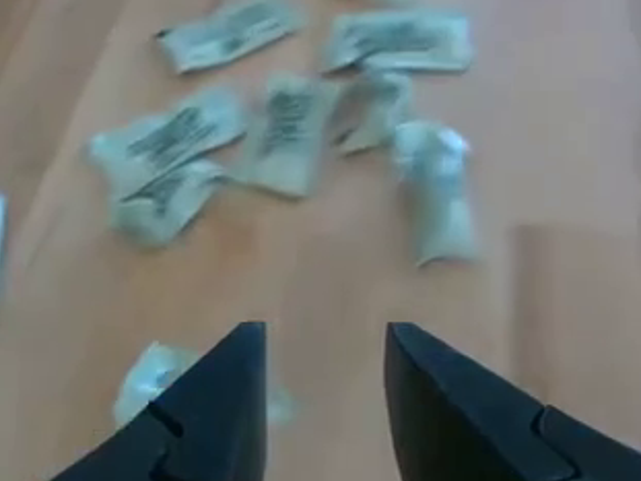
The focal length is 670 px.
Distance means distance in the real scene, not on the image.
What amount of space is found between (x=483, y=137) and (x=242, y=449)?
210mm

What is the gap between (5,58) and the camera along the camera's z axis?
0.296 meters

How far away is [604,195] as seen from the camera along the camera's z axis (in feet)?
0.793

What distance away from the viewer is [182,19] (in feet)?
1.001

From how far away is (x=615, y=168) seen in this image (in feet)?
0.814

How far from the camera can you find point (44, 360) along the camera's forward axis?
8.40 inches

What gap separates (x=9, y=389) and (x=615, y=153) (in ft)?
0.740

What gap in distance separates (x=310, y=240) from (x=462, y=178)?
0.060 metres

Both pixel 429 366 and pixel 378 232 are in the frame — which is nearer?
pixel 429 366

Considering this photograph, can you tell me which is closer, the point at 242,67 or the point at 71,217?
the point at 71,217

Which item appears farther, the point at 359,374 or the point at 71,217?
the point at 71,217

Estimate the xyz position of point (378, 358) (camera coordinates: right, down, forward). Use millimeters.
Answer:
(17, 36, 210)

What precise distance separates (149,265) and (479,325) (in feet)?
0.368

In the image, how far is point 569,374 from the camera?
0.674 ft

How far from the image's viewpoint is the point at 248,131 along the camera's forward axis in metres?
0.262

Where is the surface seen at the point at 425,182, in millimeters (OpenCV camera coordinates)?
(36, -20, 237)

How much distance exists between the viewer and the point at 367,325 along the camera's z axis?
0.217 metres

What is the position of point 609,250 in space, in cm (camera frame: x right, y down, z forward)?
(9.5, 0.3, 22.9)

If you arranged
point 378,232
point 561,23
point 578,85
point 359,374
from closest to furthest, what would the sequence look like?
point 359,374
point 378,232
point 578,85
point 561,23

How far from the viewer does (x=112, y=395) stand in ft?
0.675

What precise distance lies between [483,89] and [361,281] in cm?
10.1

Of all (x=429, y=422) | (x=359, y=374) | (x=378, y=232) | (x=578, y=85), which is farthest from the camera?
(x=578, y=85)

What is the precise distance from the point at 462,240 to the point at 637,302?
0.057 meters
